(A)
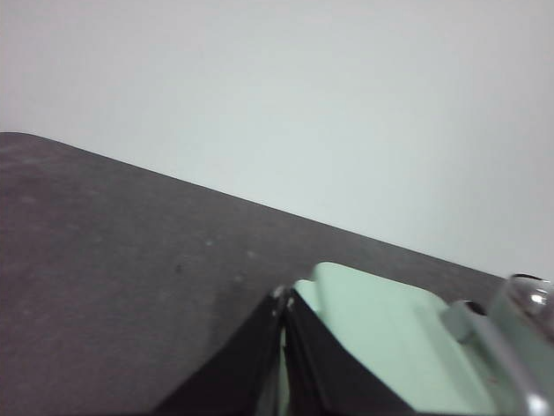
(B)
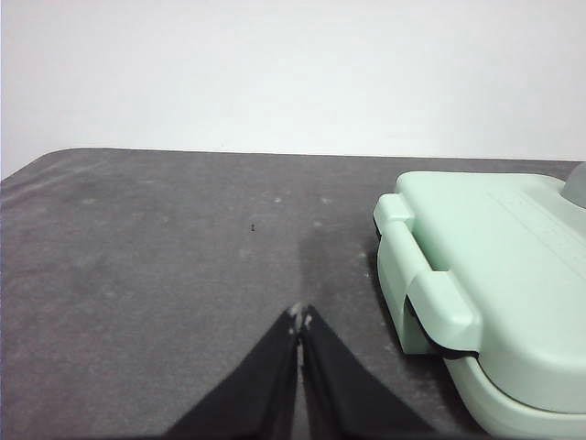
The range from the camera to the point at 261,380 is 0.080 m.
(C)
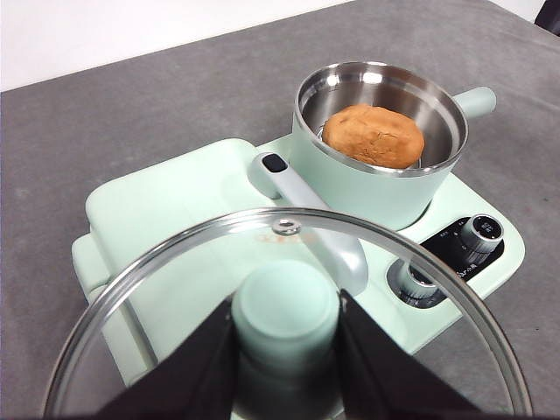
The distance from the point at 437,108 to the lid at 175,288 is 0.295 m.
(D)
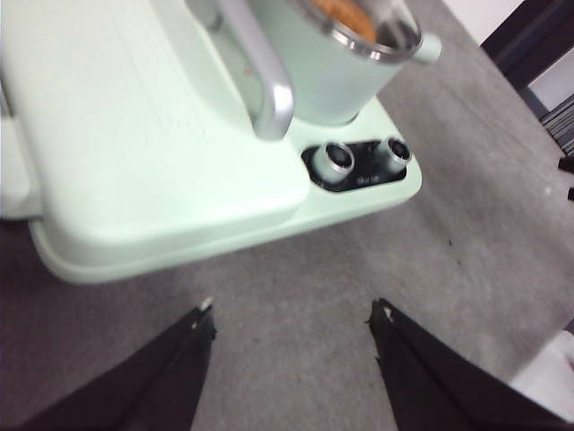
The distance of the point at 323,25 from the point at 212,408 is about 0.278 m.
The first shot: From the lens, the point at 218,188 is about 0.741 m away.
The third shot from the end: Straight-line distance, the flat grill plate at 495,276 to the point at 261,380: 0.206 m.
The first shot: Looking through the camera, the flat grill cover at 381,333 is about 0.360 m away.
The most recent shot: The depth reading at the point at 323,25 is 0.302 m.
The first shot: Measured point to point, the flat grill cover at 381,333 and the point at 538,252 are 0.666 m apart.
